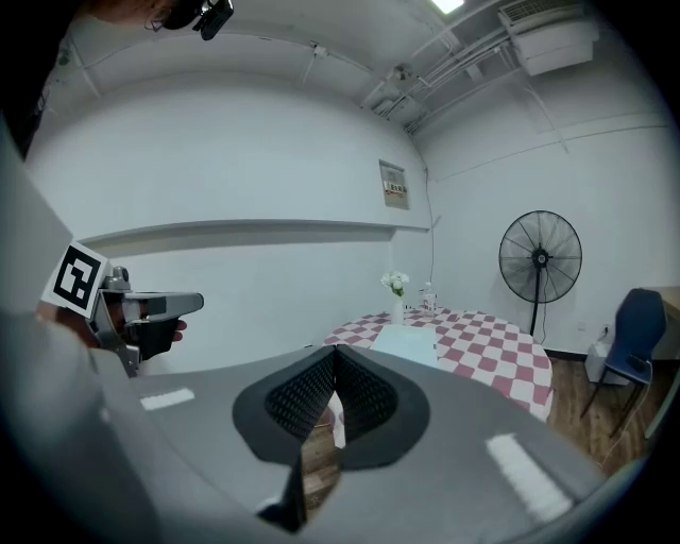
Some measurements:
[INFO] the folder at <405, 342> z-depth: 56.3 centimeters
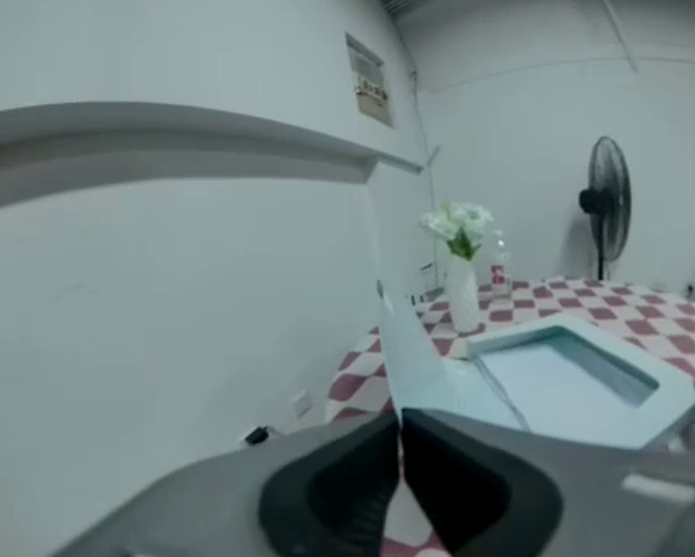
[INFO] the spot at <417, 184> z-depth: 173.5 centimeters
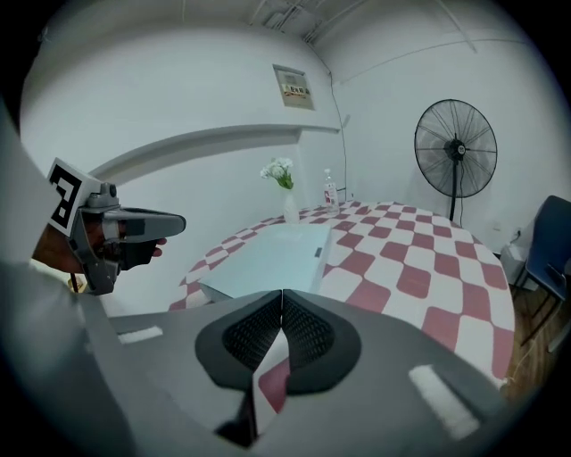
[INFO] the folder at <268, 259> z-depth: 30.1 centimeters
